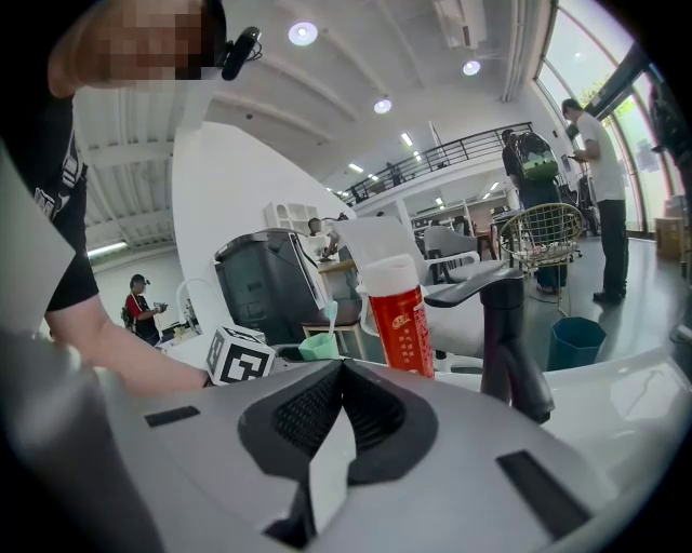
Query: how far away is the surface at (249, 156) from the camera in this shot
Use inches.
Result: 80.5 in.
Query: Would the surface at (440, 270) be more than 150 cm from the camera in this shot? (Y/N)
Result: N.
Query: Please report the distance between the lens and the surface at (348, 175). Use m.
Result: 6.190 m.
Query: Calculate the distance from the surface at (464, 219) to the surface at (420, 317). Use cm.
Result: 472.2 cm.
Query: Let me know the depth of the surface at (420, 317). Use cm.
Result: 15.9 cm.
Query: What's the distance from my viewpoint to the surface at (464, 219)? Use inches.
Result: 138.2 in.
